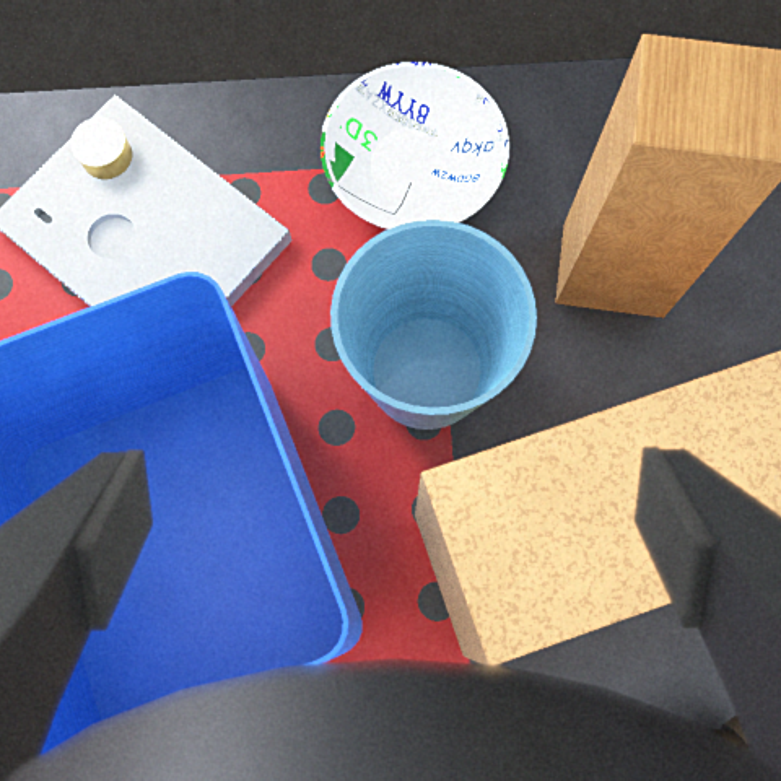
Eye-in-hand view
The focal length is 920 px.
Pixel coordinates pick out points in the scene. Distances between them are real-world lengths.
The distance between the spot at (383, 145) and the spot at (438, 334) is 11 cm.
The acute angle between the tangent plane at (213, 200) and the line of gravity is 90 deg.
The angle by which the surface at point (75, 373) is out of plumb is 0 deg.
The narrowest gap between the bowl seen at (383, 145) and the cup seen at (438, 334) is 3 cm.
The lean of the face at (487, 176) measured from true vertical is 44 deg.
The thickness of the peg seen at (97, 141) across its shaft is 3 cm.
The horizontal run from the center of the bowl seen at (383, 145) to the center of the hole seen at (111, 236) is 17 cm.
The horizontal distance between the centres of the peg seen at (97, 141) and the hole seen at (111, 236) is 5 cm.
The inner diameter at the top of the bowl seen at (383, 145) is 9 cm.
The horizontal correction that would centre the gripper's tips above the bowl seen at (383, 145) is 23 cm.
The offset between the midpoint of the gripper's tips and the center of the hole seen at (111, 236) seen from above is 23 cm.
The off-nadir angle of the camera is 15 deg.
